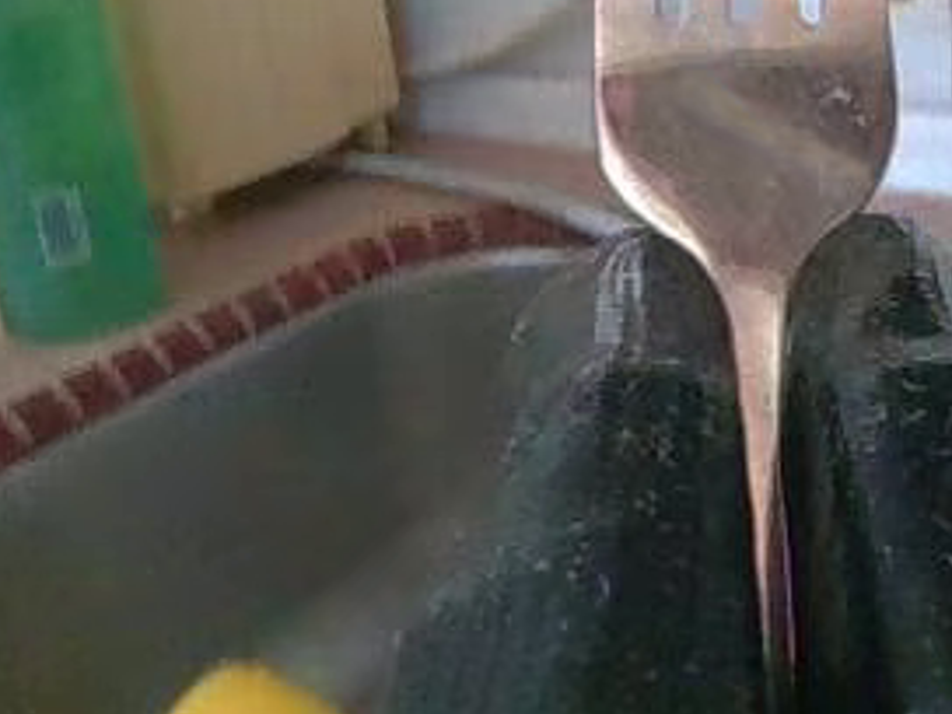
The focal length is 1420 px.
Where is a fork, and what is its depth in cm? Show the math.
Pixel: (740, 113)
Edges: (600, 150), (890, 150)
Size in pixels = 890 - 600 = 290 px
True size ≈ 2.2 cm
Depth = focal length * true size / size in pixels = 1420 * 2.2 / 290 = 10.8 cm
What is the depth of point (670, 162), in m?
0.108
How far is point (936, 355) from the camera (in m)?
0.077
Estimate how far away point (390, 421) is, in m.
0.575
